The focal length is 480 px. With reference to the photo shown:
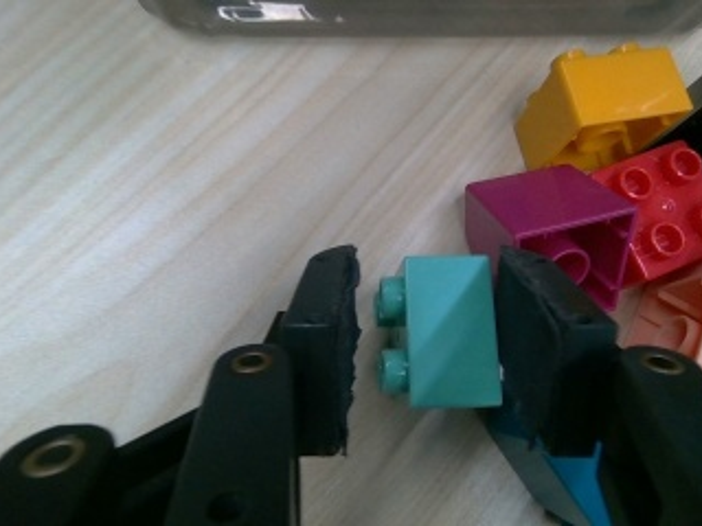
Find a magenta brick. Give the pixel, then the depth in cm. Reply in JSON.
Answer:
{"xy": [551, 213], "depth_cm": 10.8}

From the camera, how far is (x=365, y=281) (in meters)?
0.133

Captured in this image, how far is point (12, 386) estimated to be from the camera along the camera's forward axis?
124mm

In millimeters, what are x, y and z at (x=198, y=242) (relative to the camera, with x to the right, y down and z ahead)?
(-42, -6, 134)

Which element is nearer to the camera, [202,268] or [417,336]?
[417,336]

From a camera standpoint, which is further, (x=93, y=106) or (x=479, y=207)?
(x=93, y=106)

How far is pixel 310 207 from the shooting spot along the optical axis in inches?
5.42

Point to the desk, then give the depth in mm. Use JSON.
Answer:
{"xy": [121, 165], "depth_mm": 139}

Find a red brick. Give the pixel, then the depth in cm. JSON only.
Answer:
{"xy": [674, 209], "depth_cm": 11.9}

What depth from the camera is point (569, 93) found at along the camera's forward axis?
115 mm

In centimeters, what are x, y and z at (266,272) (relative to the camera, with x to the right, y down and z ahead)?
(-2.3, 0.3, 13.3)

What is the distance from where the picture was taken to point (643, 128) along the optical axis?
12.4 centimetres

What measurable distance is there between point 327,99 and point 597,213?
85 millimetres

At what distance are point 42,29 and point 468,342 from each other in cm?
15.5

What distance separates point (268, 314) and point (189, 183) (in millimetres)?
44

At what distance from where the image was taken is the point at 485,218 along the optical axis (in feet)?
0.378

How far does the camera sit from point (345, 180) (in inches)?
5.51

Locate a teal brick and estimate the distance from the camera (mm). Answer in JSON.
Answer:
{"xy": [448, 329], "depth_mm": 92}

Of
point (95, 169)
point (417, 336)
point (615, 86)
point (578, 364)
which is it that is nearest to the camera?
point (578, 364)

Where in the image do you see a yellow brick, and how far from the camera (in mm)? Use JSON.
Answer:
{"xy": [604, 104], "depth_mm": 114}

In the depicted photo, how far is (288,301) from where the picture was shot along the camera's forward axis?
13.1cm

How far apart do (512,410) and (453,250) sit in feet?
0.180
